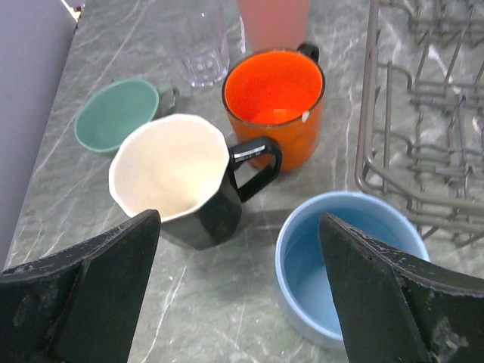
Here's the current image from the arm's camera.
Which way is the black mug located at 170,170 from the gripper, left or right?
left
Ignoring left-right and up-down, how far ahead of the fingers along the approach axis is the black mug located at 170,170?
about 8.5 cm
